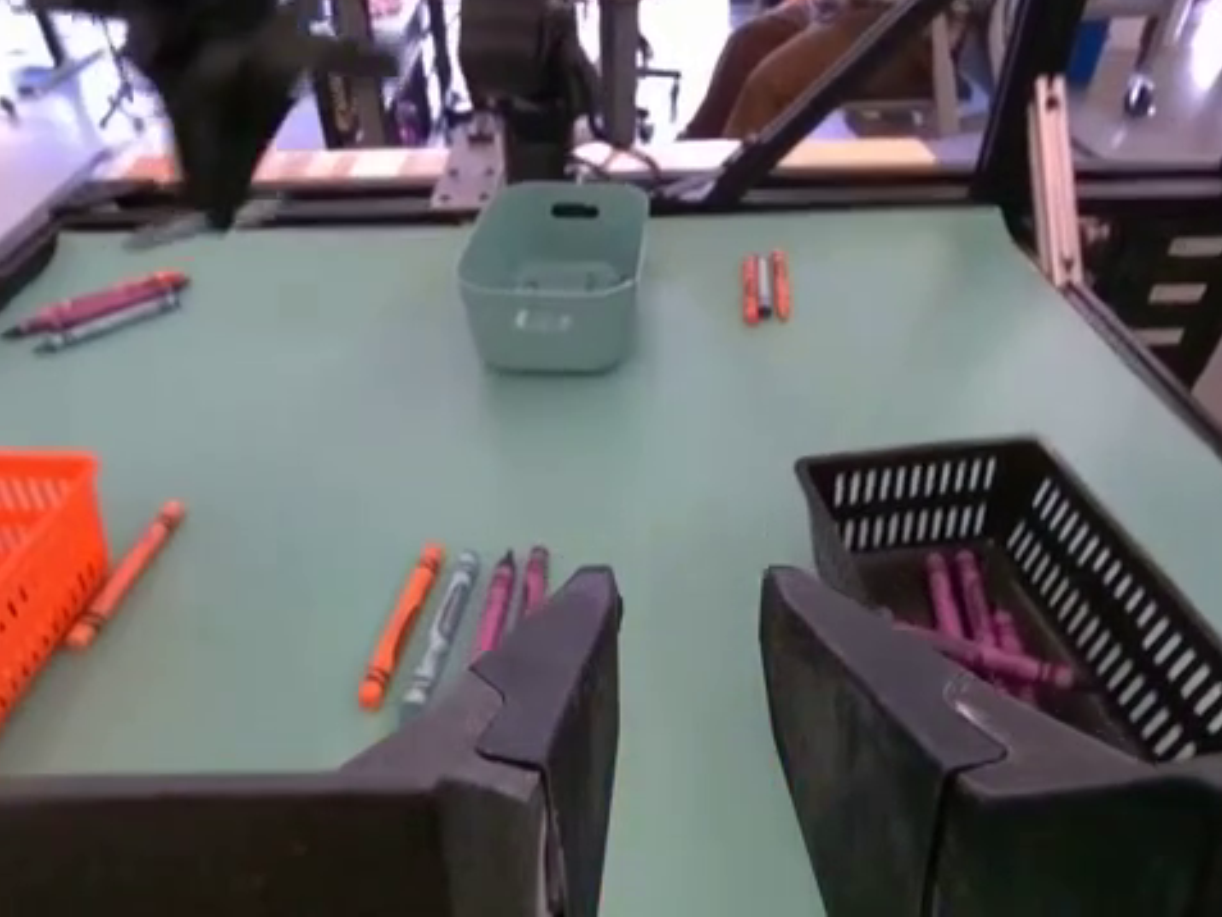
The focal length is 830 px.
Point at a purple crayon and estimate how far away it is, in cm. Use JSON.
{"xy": [949, 621], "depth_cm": 33.6}
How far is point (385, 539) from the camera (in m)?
0.383
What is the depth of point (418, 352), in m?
0.509
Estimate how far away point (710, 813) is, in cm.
27.7
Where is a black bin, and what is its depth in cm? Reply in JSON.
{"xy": [982, 495], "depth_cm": 36.8}
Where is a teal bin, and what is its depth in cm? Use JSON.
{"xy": [549, 262], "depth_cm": 58.3}
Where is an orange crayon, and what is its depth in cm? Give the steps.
Position in the image: (170, 518)
Edge pixels: (72, 647), (181, 502)
Span in pixels = √((181 - 72)² + (647 - 502)²) = 181 px
Actual span ≈ 8.3 cm
Distance = focal length × actual span / span in pixels = 830 × 8.3 / 181 = 38.1 cm
